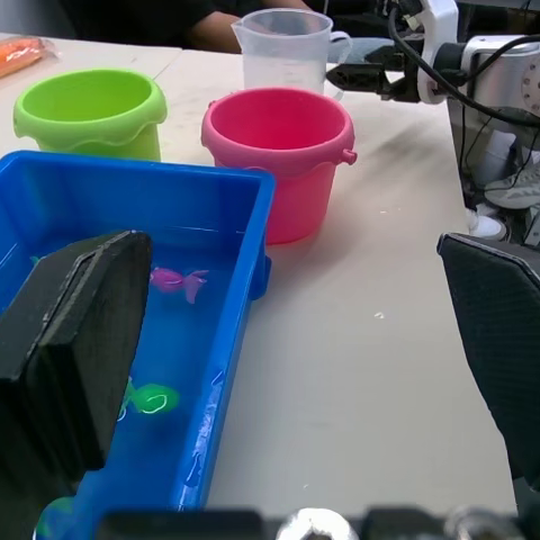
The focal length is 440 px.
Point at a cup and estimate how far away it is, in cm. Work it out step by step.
Location: (88, 123)
Endpoints: (15, 105), (164, 117)
Size in pixels = sqrt((164 - 15)^2 + (117 - 105)^2) = 149 px
Real size ≈ 11.1 cm
Distance from the camera = focal length * real size / size in pixels = 440 * 11.1 / 149 = 32.8 cm
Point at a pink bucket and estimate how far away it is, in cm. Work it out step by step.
Location: (293, 134)
Endpoints: (249, 90), (326, 207)
Size in pixels = sqrt((326 - 249)^2 + (207 - 90)^2) = 140 px
Real size ≈ 12.1 cm
Distance from the camera = focal length * real size / size in pixels = 440 * 12.1 / 140 = 38.0 cm
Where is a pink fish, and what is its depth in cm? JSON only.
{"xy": [168, 281], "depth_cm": 32.0}
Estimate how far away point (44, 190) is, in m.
0.328
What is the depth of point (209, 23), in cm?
89.7
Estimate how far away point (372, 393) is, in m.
0.265
